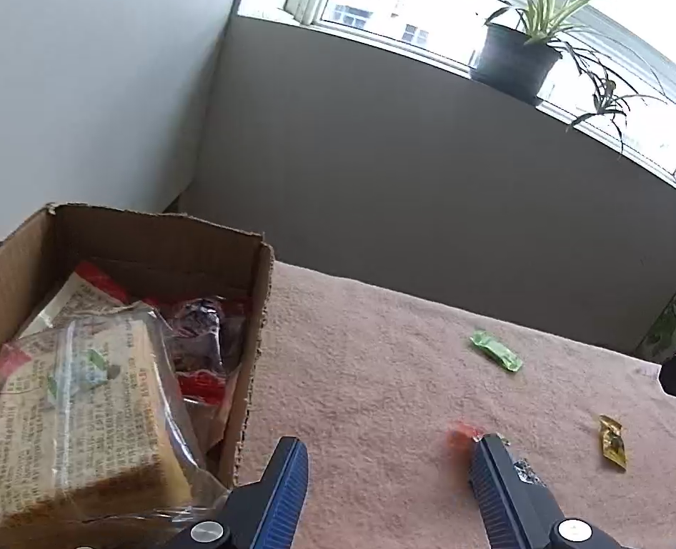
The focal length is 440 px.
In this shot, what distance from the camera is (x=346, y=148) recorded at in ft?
2.500

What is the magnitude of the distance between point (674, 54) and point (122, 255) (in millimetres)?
1936

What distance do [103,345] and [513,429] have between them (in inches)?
10.43

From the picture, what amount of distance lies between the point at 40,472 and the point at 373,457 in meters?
0.180

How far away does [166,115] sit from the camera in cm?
56.9

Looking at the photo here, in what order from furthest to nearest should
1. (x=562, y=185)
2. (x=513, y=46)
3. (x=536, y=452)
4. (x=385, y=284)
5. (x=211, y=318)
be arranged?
(x=385, y=284)
(x=562, y=185)
(x=513, y=46)
(x=536, y=452)
(x=211, y=318)

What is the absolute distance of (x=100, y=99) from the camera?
0.377 metres

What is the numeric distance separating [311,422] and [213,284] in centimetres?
11.6

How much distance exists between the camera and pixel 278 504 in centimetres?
8.7

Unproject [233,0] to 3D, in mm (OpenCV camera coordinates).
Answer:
(-189, -471, 632)

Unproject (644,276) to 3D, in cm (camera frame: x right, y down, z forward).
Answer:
(70.6, -1.7, 84.7)

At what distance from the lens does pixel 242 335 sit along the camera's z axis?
0.260 m

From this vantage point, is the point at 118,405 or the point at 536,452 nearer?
the point at 118,405

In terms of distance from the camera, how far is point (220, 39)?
65.8 centimetres

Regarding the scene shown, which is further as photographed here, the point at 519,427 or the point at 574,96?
the point at 574,96

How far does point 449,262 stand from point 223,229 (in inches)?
25.76

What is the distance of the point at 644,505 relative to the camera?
0.237 meters

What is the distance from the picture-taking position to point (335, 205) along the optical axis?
0.818 m

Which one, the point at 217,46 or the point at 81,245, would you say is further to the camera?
the point at 217,46

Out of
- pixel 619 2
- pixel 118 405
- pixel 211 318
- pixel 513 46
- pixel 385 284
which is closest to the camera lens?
pixel 118 405

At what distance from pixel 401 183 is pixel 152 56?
0.490 metres

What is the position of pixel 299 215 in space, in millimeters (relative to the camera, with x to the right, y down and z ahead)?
(-73, -112, 831)

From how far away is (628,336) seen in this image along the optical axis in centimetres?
93.5
